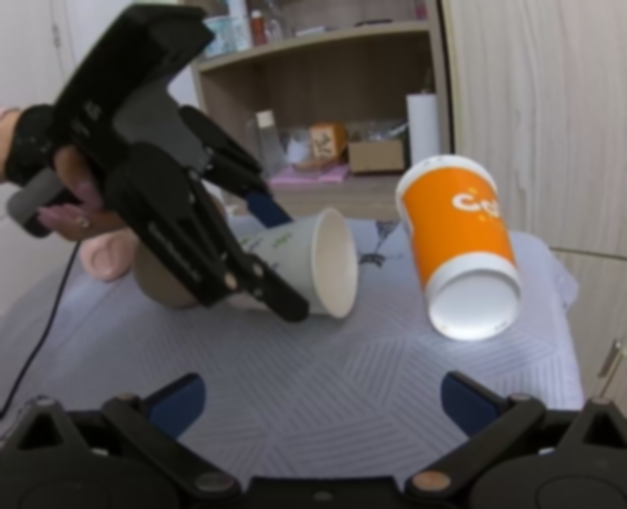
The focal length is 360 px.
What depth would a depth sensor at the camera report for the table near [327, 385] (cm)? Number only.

20

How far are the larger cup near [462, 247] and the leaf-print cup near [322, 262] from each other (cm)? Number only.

9

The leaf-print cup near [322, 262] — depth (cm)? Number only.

23

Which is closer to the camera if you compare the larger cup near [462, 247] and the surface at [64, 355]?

larger cup near [462, 247]

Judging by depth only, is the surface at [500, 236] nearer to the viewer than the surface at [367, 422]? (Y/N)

N

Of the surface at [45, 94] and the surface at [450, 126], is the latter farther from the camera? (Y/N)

N

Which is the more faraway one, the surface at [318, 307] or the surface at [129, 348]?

surface at [129, 348]

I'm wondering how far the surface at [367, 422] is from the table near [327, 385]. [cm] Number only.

4

